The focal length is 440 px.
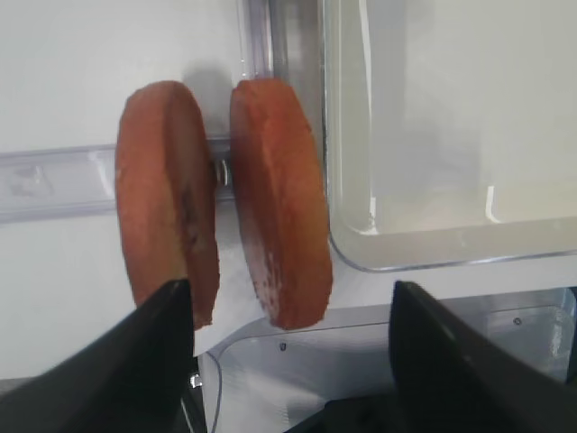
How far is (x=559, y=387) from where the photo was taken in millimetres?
70

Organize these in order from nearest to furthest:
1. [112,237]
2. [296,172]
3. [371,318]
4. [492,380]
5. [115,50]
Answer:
[492,380]
[296,172]
[115,50]
[112,237]
[371,318]

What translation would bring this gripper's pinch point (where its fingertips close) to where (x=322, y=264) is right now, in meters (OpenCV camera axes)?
(0.009, -0.007, 0.013)

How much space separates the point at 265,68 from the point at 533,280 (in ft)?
0.651

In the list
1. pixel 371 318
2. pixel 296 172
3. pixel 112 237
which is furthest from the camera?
pixel 371 318

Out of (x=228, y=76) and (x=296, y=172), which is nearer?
(x=296, y=172)

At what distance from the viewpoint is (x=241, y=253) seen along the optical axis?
9.56 inches

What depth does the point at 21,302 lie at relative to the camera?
240mm

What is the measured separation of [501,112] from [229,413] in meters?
0.479

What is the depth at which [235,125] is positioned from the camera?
182 mm

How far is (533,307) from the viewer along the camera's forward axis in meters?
0.533

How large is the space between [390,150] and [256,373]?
38.8 cm

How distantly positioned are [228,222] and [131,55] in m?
0.094

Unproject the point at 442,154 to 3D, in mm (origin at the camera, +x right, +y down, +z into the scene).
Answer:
(80, -22, 233)

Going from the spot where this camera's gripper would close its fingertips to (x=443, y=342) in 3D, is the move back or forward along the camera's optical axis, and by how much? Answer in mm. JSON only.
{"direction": "back", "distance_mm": 36}

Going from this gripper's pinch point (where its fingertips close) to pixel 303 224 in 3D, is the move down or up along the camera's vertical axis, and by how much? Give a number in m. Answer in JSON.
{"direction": "up", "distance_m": 0.020}

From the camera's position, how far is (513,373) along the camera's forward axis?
0.074m

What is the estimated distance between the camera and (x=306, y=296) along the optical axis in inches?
5.42

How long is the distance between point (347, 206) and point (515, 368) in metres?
0.165

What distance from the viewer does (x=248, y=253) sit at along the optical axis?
20.6cm

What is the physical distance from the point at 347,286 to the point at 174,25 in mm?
165

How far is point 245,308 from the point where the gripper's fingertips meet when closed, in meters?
0.141

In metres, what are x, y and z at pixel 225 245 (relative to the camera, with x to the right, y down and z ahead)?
(-0.035, 0.027, 0.241)

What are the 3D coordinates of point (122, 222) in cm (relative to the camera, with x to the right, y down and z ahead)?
(-4.8, 0.7, 12.8)

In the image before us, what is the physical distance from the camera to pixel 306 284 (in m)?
0.135

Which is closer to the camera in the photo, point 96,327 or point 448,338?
point 448,338
